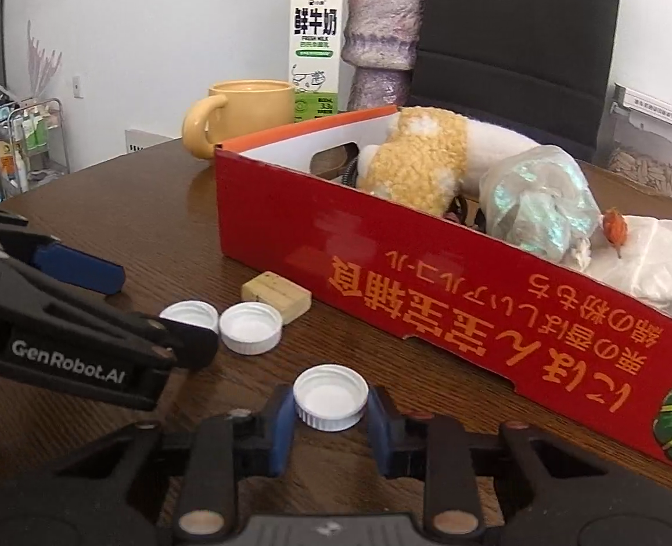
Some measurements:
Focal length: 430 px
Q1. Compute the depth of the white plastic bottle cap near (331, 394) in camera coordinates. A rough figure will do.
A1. 154mm

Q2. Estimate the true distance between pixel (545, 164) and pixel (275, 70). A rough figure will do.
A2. 737mm

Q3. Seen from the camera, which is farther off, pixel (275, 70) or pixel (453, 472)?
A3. pixel (275, 70)

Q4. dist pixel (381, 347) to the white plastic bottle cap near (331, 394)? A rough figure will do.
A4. 59mm

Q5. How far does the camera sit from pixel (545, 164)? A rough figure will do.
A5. 185mm

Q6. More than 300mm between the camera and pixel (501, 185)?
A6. no

